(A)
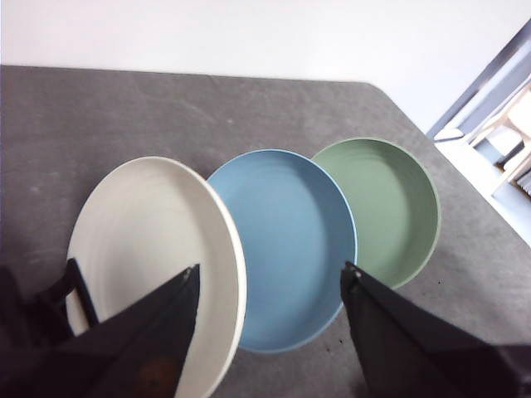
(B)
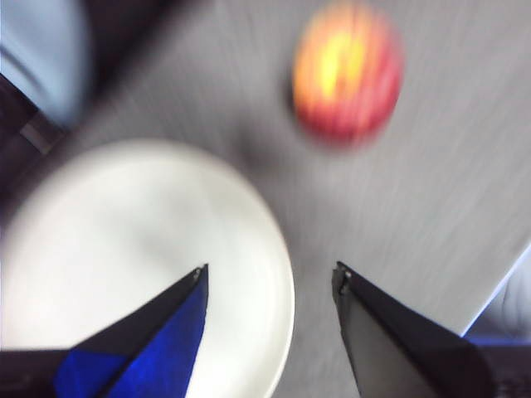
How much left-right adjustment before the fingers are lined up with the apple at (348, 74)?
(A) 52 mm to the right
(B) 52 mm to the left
(A)
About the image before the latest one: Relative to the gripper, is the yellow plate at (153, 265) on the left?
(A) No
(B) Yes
(B)
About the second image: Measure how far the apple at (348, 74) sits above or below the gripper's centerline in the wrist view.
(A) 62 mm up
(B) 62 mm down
(A)
